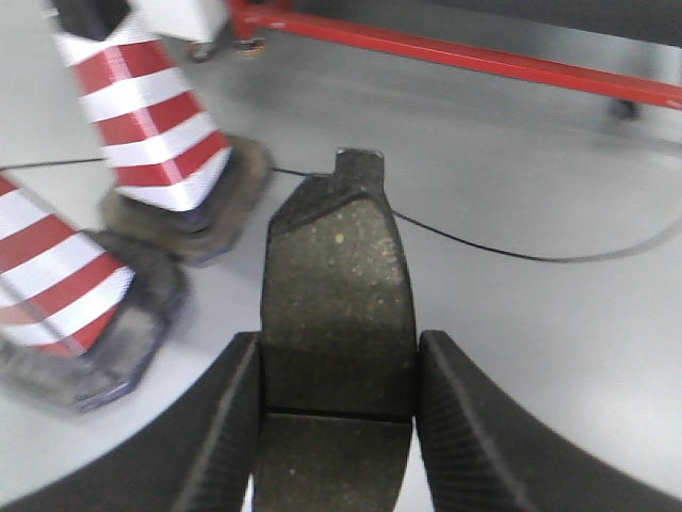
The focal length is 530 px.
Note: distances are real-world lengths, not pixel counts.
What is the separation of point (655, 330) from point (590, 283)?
0.148 m

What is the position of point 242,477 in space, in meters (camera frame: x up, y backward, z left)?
(-0.043, -0.095, 0.018)

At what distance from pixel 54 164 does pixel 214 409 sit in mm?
1614

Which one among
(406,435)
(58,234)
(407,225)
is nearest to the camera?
(406,435)

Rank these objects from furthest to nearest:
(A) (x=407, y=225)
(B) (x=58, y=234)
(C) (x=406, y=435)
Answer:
(A) (x=407, y=225), (B) (x=58, y=234), (C) (x=406, y=435)

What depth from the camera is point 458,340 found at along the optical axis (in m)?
1.080

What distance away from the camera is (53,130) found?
1.556 m

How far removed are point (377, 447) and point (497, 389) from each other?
7.1 cm

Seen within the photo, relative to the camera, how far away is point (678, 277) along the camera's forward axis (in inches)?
31.38

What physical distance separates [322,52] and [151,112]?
702mm

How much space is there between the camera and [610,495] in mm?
60

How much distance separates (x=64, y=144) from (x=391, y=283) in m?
1.620

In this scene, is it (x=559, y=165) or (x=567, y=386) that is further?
(x=559, y=165)

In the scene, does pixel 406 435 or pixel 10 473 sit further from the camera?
pixel 10 473

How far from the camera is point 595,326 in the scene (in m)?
1.086

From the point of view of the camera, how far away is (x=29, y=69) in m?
1.732

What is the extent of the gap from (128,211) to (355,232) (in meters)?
1.260

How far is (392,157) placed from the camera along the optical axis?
136.2cm

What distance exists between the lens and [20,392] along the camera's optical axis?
1119 millimetres

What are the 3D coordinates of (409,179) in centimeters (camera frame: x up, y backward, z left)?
(14.8, -132.5, -17.4)

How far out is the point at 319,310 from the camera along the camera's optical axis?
13.9 centimetres

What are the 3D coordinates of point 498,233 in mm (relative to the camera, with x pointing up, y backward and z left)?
(13, -1222, -365)
